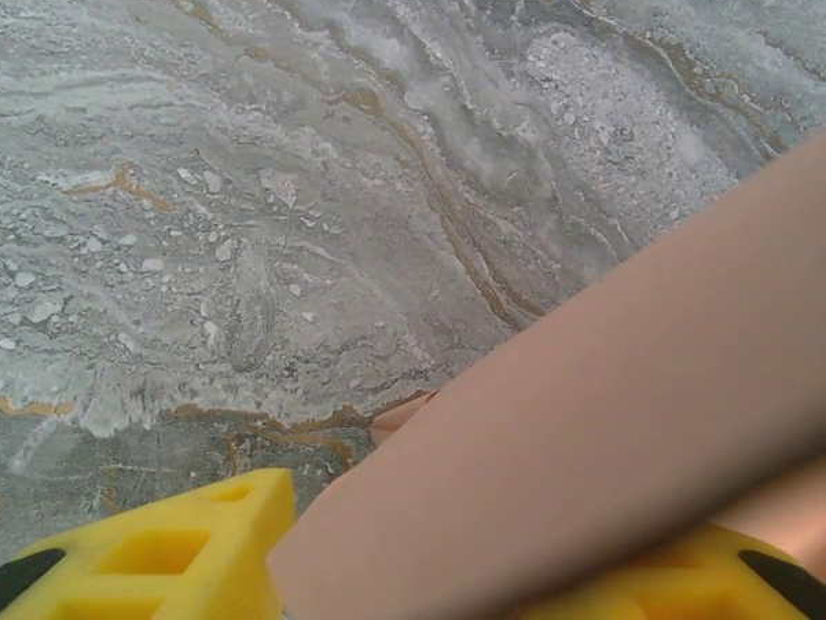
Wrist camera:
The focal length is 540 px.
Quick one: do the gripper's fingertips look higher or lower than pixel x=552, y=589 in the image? higher
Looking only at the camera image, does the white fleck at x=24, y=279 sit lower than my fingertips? no
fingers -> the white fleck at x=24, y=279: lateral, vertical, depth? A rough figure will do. left: 8 cm; up: 3 cm; forward: 3 cm
